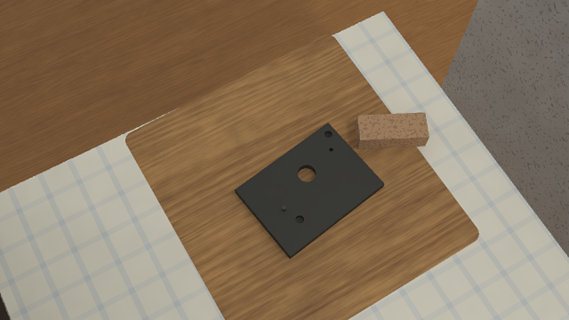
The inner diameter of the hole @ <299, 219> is 1.2 centimeters.
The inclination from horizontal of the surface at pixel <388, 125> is 0°.
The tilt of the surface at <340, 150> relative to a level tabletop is 0°.
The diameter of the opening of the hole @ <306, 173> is 2.6 centimeters.
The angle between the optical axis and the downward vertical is 24°.
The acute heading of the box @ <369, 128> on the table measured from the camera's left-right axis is 3°.
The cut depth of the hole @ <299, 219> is 0.8 centimeters.
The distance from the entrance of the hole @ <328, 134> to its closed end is 0.7 centimeters.
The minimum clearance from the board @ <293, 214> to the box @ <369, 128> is 1.0 centimeters.
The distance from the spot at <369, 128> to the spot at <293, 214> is 16.8 centimeters.
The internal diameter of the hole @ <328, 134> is 1.1 centimeters.
